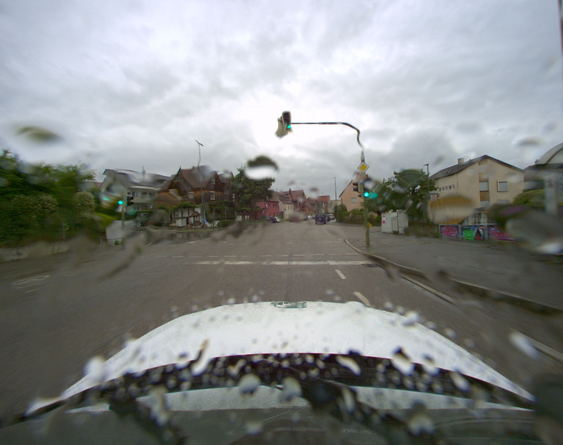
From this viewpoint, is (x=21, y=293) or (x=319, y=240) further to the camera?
(x=319, y=240)

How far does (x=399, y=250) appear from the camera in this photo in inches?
344

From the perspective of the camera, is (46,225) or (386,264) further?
(46,225)

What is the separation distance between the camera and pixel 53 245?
10.5m

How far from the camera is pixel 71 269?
23.7 feet

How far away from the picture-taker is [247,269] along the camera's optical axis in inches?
263

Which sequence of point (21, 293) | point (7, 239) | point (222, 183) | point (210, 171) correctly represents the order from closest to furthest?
point (21, 293), point (7, 239), point (210, 171), point (222, 183)

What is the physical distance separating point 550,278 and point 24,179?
17.3m

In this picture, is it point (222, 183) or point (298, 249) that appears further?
point (222, 183)

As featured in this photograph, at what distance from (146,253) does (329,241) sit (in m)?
9.42

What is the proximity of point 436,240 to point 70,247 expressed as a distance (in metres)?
17.8

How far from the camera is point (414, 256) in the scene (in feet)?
23.8

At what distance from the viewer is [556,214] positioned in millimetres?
5270

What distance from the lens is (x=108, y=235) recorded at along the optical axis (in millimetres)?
13646

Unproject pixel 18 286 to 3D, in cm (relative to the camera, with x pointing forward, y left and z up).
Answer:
(533, 604, -145)

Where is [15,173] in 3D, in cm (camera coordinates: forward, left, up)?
(983, 1145, 211)

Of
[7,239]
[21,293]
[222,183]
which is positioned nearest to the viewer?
[21,293]

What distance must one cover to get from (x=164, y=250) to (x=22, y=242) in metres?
5.25

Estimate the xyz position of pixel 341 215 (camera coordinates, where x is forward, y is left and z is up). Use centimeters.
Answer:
(3897, -1038, 127)

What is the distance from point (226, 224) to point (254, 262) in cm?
2802

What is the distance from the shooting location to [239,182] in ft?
125

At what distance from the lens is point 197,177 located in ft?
124

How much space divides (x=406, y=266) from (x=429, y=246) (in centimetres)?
409
